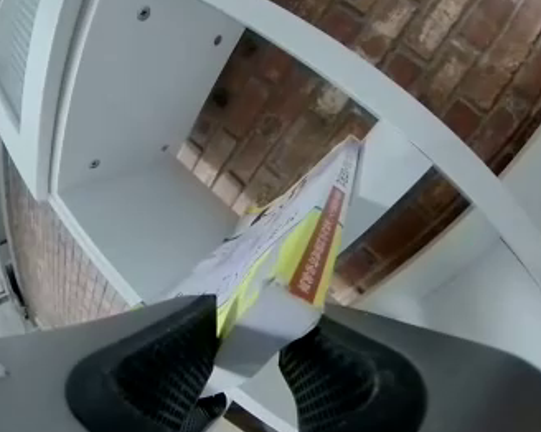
Looking through the camera, pixel (172, 117) is about 13 in away.
Of pixel (268, 319) and pixel (188, 162), the one in front from the camera's view is pixel (268, 319).
Looking at pixel (50, 248) and pixel (358, 124), the camera sits closer to pixel (358, 124).
Of pixel (42, 226) and pixel (112, 56), the camera is closer to pixel (112, 56).
The straight-line distance between pixel (42, 226) and pixel (188, 162) is 46 in.
